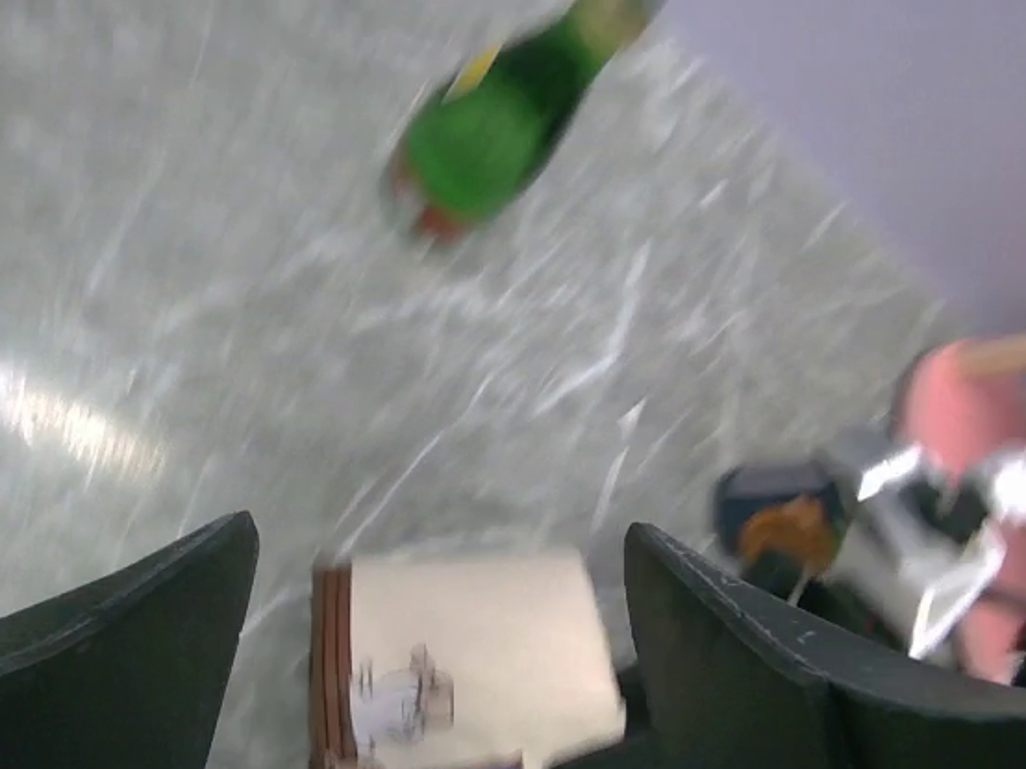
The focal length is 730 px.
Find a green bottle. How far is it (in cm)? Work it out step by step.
Location: (487, 130)
Endpoints: (478, 55), (560, 138)
Size in the image = √((560 - 478)² + (138 - 55)²) = 117 px
Physical size ≈ 5.2 cm
Depth = focal length × physical size / size in the image = 730 × 5.2 / 117 = 32.4 cm
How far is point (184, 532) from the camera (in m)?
0.348
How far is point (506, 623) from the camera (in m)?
0.268
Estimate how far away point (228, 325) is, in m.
0.368
